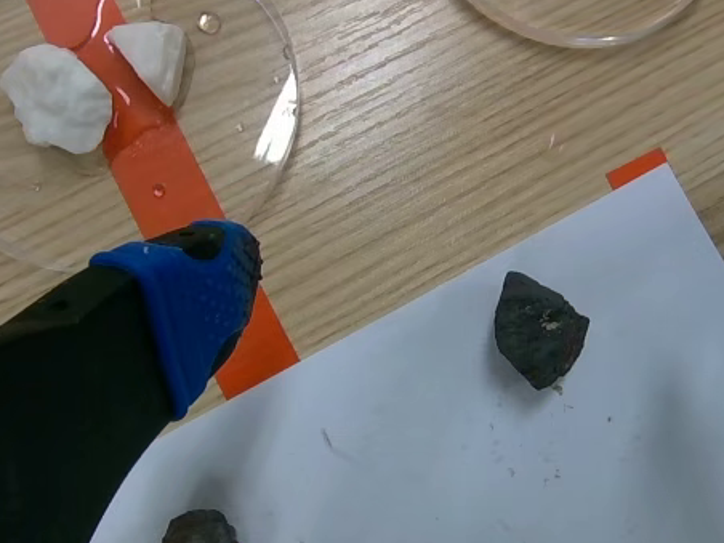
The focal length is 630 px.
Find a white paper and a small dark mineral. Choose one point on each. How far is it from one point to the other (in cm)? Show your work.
White paper: pixel (676, 486), depth ≈ 16.6 cm
Small dark mineral: pixel (540, 330), depth ≈ 15.3 cm
Offset in the image plane ≈ 5.8 cm
Depth offset = 16.6 - 15.3 = 1.3 cm
Distance = √(offset in the image plane² + depth offset²) = √(5.8² + 1.3²) = 5.9 cm
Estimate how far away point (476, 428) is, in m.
0.16
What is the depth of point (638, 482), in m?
0.17
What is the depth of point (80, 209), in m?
0.16
